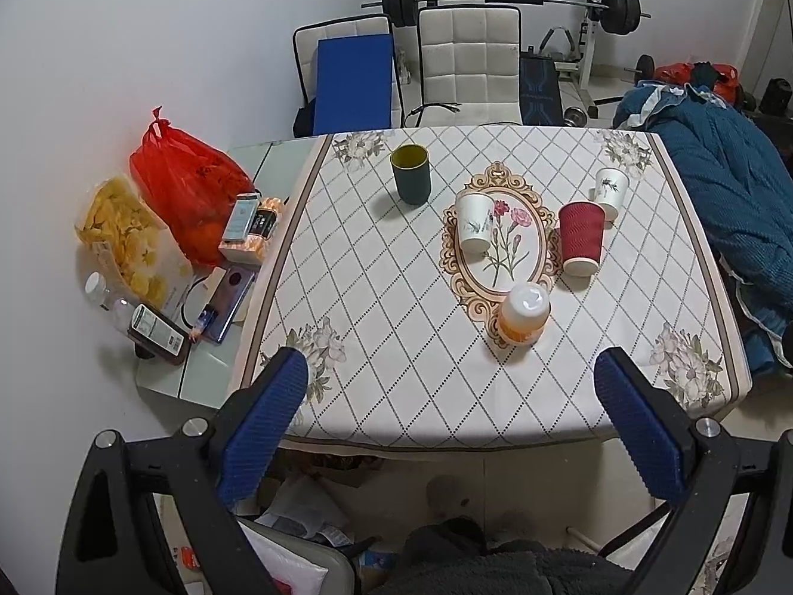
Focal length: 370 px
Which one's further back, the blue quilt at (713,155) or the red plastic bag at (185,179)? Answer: blue quilt
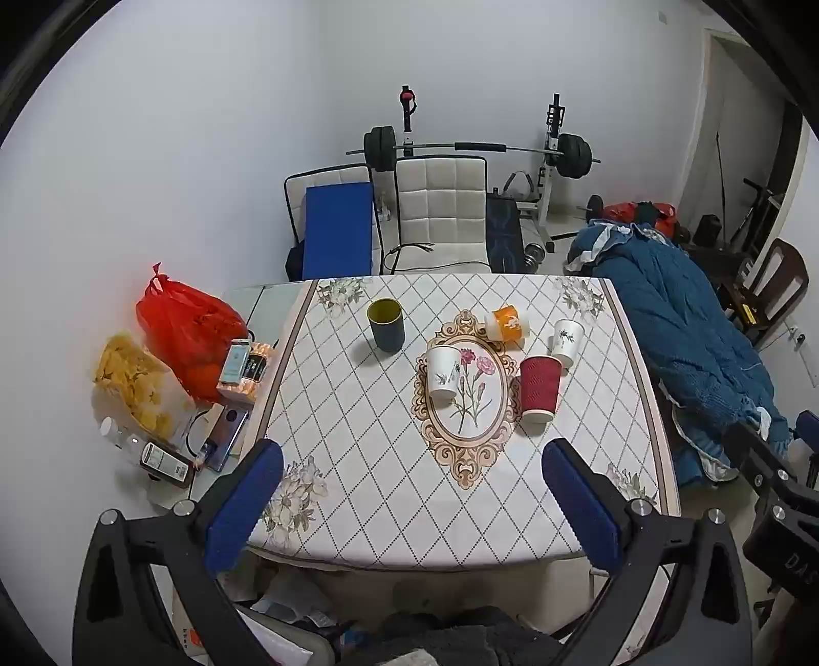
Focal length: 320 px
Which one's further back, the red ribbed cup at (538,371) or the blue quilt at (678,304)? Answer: blue quilt
